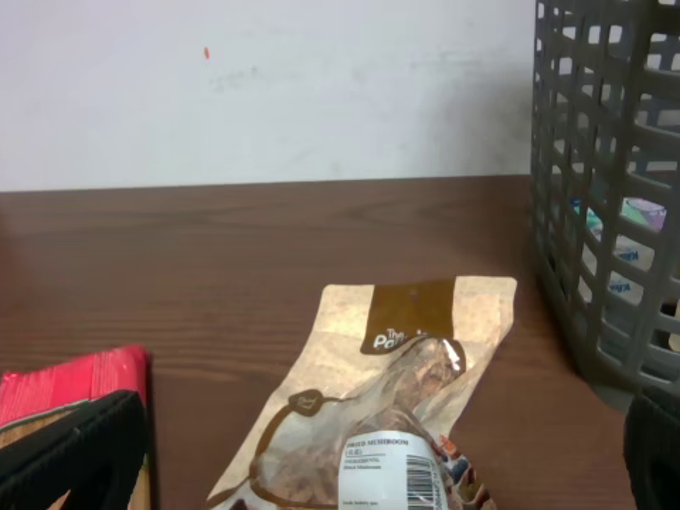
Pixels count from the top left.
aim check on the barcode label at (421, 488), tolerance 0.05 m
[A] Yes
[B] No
[B] No
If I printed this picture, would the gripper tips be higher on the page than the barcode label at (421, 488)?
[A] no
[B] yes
[B] yes
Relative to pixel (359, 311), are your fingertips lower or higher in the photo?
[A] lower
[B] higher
[A] lower
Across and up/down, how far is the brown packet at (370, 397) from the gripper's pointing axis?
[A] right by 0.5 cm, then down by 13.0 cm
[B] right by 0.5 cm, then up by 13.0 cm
[A] right by 0.5 cm, then down by 13.0 cm
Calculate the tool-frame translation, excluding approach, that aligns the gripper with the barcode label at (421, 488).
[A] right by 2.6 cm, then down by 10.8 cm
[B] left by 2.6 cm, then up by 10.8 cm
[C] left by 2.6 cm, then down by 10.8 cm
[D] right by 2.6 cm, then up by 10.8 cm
[A] right by 2.6 cm, then down by 10.8 cm
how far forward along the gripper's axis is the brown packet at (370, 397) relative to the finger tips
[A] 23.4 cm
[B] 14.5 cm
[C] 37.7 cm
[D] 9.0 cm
[B] 14.5 cm
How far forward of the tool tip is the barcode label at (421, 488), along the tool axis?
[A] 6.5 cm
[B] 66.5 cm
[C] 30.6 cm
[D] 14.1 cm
[A] 6.5 cm
